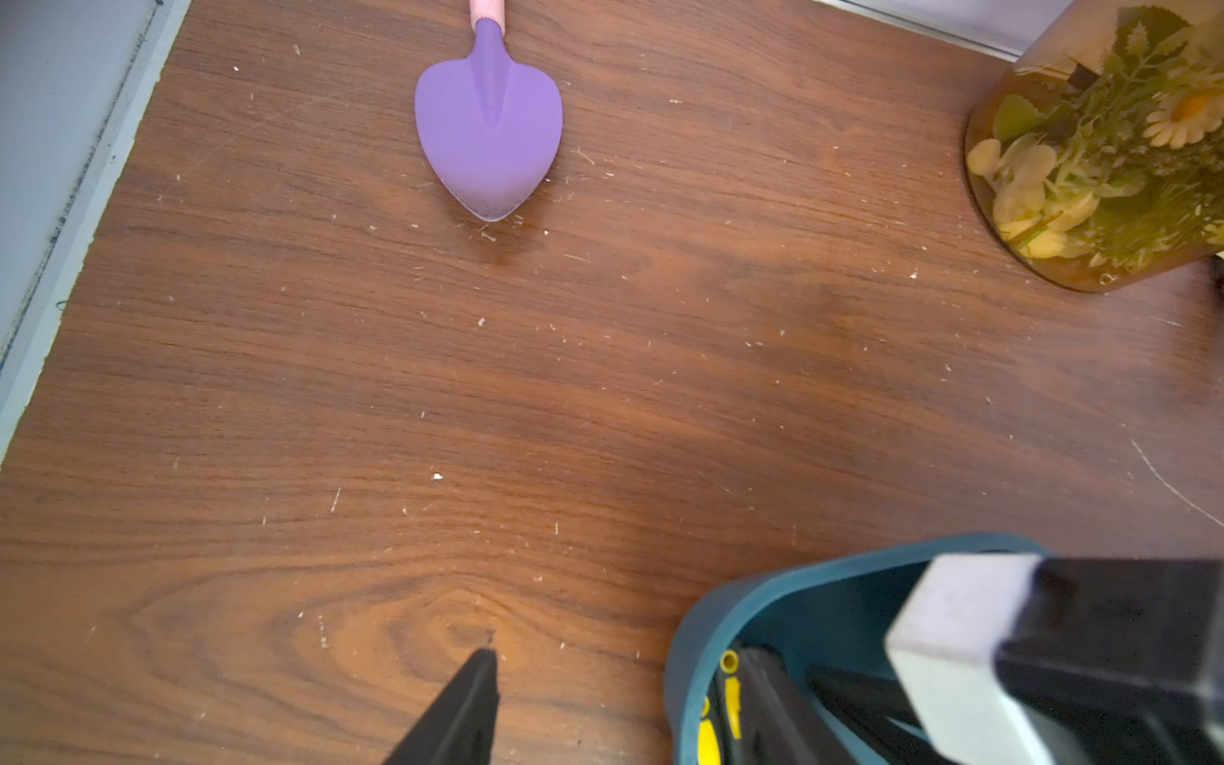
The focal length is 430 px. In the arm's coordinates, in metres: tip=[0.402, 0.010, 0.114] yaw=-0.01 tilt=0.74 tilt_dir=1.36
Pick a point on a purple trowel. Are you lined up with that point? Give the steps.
Purple trowel: at (488, 133)
Where the gripper would land if it went straight down: (574, 597)
Gap right in the picture: about -0.048 m
Gap up in the picture: about 0.209 m
Picture right, in the arm's axes = (cos(yaw), sin(yaw)) = (cos(-0.01), sin(-0.01)) = (1.000, -0.010)
Picture up, in the arm's axes = (-sin(yaw), cos(yaw)) = (0.010, 1.000)
Move = gap right * picture right + gap up * picture up = -0.048 * (1.000, -0.010) + 0.209 * (0.010, 1.000) = (-0.046, 0.209) m
New position = tip + move = (0.402, 0.010) + (-0.046, 0.209) = (0.356, 0.219) m
Length of the move = sqrt((-0.046)^2 + 0.209^2) = 0.214 m
Lined up (within 0.02 m)? 0.214 >= 0.02, so no
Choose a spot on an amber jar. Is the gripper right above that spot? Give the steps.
Amber jar: at (1092, 165)
Where the gripper would land if it went straight down: (574, 597)
Gap right in the picture: about 0.253 m
Gap up in the picture: about 0.193 m
Picture right, in the arm's axes = (cos(yaw), sin(yaw)) = (cos(-0.01), sin(-0.01)) = (1.000, -0.010)
Picture up, in the arm's axes = (-sin(yaw), cos(yaw)) = (0.010, 1.000)
Move = gap right * picture right + gap up * picture up = 0.253 * (1.000, -0.010) + 0.193 * (0.010, 1.000) = (0.255, 0.190) m
New position = tip + move = (0.402, 0.010) + (0.255, 0.190) = (0.657, 0.200) m
Length of the move = sqrt(0.255^2 + 0.190^2) = 0.318 m
Lined up (within 0.02 m)? 0.318 >= 0.02, so no
